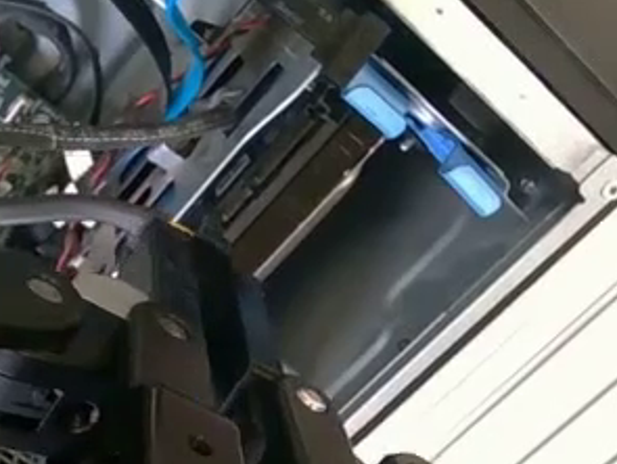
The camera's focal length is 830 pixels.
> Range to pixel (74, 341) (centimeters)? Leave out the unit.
11
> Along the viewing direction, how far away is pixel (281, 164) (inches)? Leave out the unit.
8
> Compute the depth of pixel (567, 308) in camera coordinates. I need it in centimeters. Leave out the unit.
42
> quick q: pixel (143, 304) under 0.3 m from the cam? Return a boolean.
true
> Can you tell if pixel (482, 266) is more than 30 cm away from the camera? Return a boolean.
false
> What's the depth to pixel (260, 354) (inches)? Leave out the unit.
5
